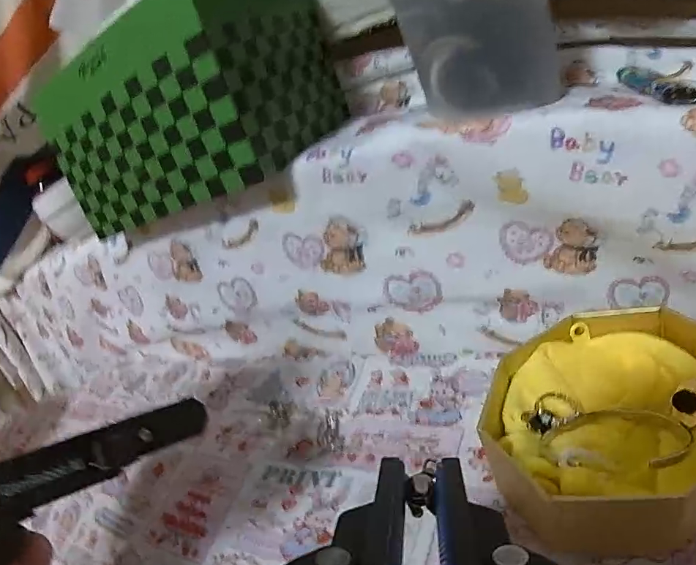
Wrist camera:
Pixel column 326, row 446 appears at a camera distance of 10 inches.
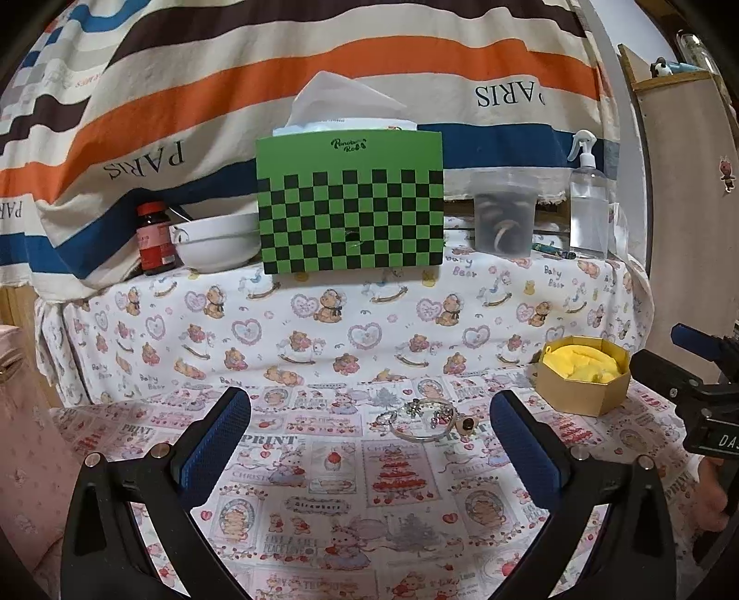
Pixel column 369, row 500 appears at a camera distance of 7 inches.
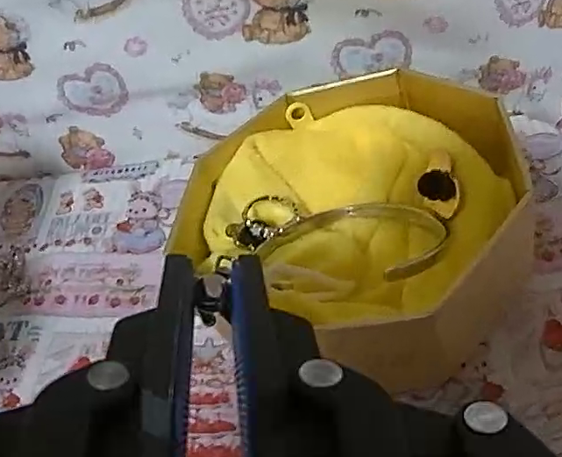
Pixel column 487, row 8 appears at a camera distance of 8 inches.
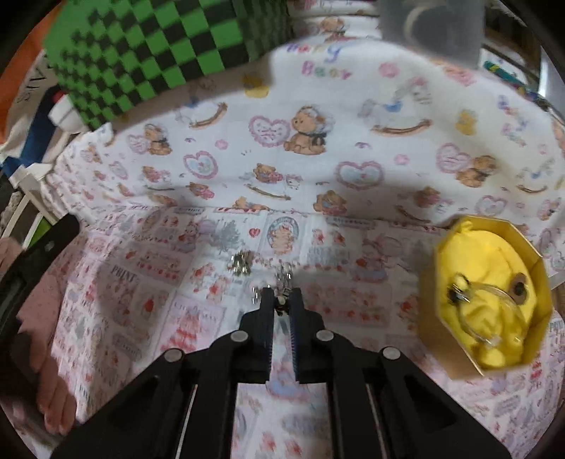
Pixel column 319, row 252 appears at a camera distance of 7 inches.
